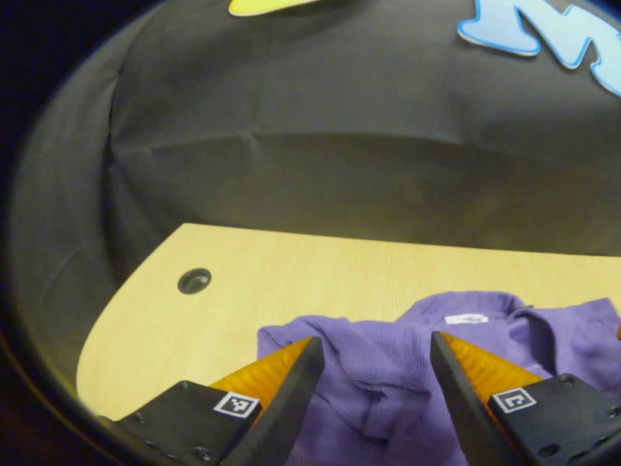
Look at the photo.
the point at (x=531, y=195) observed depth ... 24.9 centimeters
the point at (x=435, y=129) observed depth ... 26.5 centimeters
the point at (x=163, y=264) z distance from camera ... 36.0 centimeters
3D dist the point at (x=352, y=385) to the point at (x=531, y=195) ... 37.3 centimeters
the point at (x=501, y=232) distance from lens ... 30.3 centimeters
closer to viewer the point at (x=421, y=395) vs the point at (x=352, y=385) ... The point at (x=421, y=395)
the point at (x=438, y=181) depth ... 30.0 centimeters
